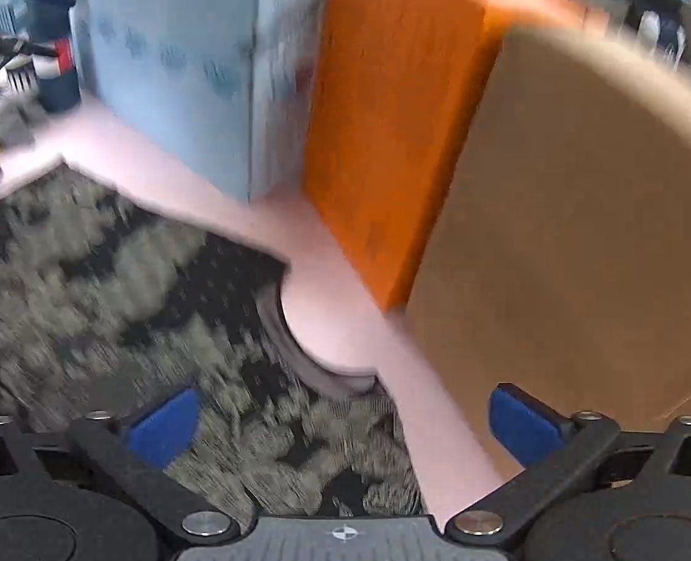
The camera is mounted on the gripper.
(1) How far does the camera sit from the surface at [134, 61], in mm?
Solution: Roughly 474 mm
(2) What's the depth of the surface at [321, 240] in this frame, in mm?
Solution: Roughly 471 mm
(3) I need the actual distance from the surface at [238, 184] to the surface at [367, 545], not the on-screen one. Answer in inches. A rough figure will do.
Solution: Roughly 18 in
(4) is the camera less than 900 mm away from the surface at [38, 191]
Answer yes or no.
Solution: Yes
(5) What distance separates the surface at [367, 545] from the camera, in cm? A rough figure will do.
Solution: Roughly 5 cm
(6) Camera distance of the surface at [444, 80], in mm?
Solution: Roughly 273 mm
